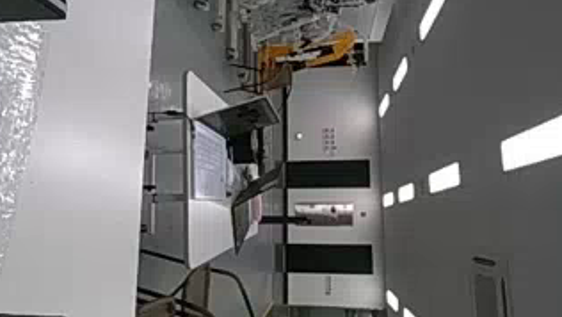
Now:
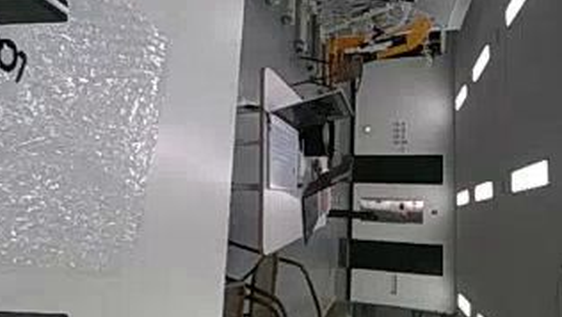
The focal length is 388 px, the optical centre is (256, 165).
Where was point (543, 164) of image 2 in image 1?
[455, 166]
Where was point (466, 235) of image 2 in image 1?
[392, 235]
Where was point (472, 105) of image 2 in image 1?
[394, 113]
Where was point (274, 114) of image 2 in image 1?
[198, 121]
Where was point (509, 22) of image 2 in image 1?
[423, 36]
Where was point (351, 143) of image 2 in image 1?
[284, 149]
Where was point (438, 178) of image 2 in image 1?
[365, 182]
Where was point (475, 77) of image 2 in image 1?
[396, 86]
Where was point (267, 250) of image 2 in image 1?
[195, 263]
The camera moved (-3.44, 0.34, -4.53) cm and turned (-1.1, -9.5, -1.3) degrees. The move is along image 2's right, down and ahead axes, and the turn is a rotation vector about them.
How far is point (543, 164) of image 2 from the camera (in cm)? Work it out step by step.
Same point in image 1: (455, 166)
Lens distortion: small
With the camera's turn undone = (455, 166) rotated by (1.1, 9.5, 1.3) degrees = (545, 164)
Parallax in x = 545 - 543 = 2 px, too small to triangulate
Depth ≈ 409.9 cm
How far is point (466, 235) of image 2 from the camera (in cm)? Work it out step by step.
Same point in image 1: (392, 235)
Lens distortion: small
With the camera's turn undone = (392, 235) rotated by (1.1, 9.5, 1.3) degrees = (467, 236)
Parallax in x = 467 - 466 = 1 px, too small to triangulate
Depth ≈ 687.6 cm
